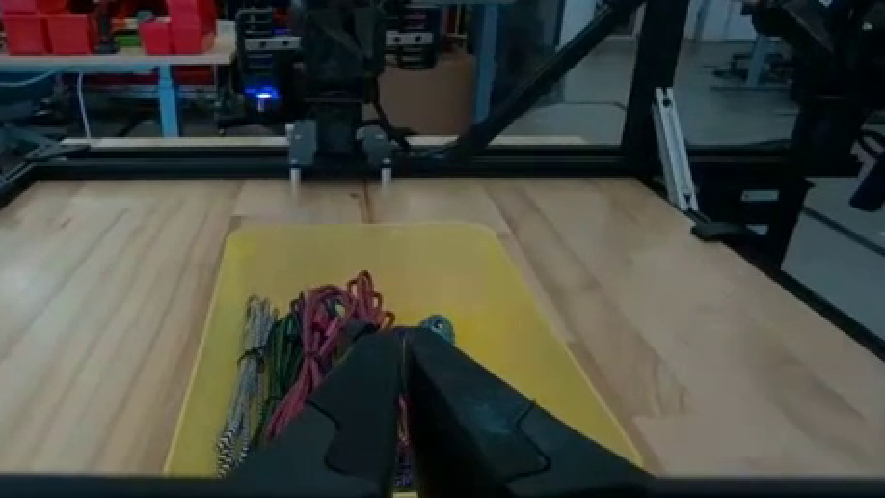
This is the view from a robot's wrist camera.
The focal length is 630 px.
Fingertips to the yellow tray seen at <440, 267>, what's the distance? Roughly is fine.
The gap is 35 cm.
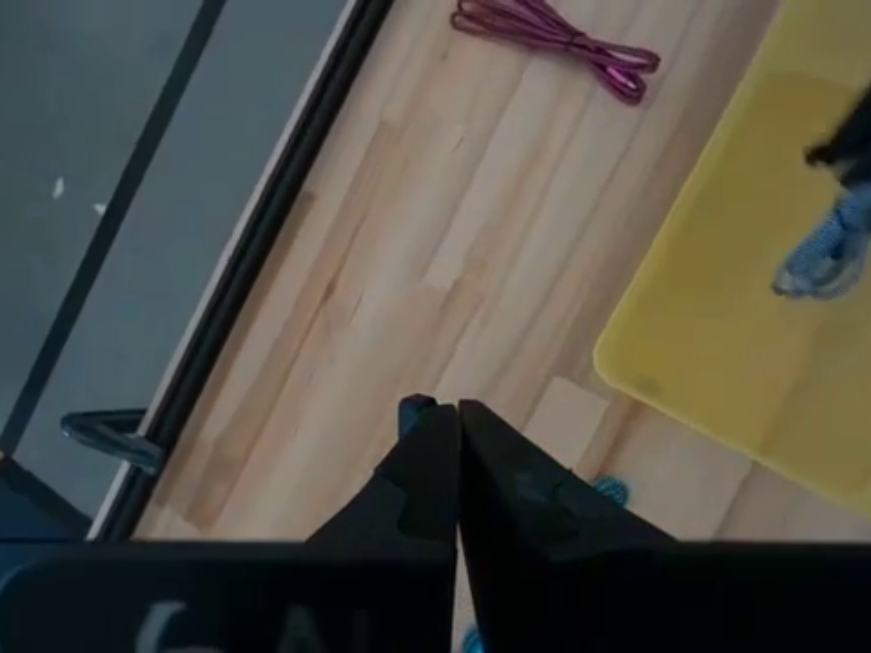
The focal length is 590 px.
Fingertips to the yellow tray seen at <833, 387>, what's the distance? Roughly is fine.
The gap is 36 cm.
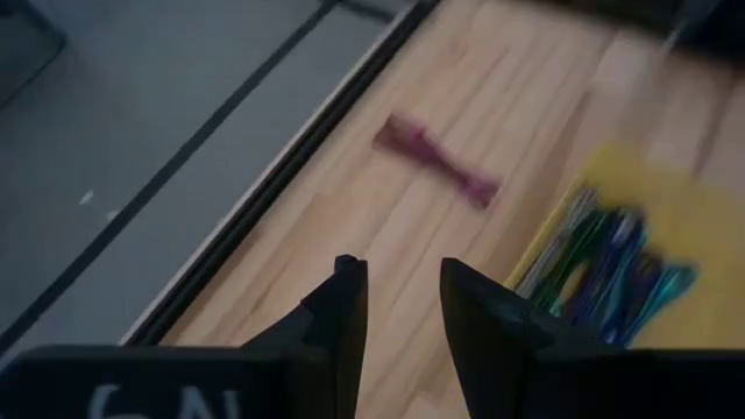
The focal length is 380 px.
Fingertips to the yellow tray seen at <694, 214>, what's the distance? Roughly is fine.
The gap is 43 cm.
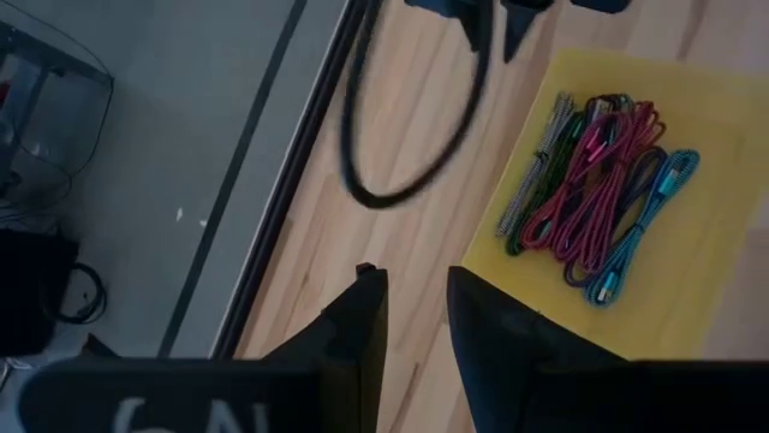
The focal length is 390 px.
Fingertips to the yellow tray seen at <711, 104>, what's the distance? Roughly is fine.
The gap is 42 cm.
